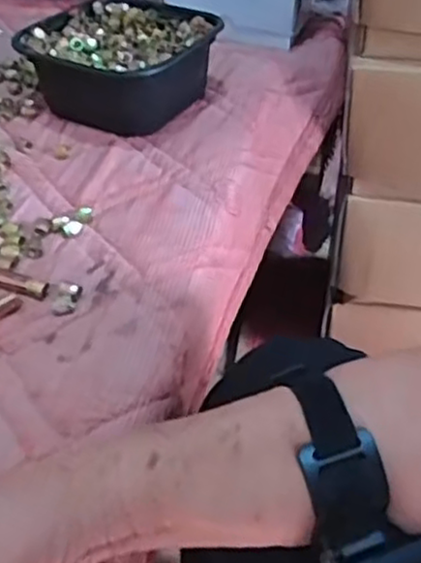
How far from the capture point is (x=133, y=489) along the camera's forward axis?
29.7 cm

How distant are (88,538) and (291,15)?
27.06 inches

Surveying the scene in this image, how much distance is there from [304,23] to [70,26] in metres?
0.328

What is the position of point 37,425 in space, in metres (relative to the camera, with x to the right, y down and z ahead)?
(-0.095, 0.079, 0.411)

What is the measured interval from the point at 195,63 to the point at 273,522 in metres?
0.462

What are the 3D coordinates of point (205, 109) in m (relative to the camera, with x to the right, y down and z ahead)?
(-0.005, -0.175, 0.683)

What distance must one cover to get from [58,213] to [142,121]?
0.536ft

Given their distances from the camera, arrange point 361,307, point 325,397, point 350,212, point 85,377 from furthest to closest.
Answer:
point 361,307 → point 350,212 → point 85,377 → point 325,397

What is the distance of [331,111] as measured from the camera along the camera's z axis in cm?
75.1

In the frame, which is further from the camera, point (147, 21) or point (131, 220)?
point (147, 21)

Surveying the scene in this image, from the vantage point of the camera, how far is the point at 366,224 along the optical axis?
814mm

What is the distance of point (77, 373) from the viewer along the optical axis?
43.5cm

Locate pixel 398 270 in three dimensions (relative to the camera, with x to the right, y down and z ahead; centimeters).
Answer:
(23.7, -1.3, 84.8)

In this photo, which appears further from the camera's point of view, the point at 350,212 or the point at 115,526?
the point at 350,212

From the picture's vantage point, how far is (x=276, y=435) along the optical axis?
1.043 feet

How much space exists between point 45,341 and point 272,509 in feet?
0.673

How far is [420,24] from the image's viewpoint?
2.112 ft

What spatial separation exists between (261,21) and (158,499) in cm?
66.8

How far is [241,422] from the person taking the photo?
319 millimetres

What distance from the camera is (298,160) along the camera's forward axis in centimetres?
73.5

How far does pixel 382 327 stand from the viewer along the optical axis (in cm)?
92.5

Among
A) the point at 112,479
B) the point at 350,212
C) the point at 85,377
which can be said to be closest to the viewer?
the point at 112,479

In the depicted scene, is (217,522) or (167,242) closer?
(217,522)
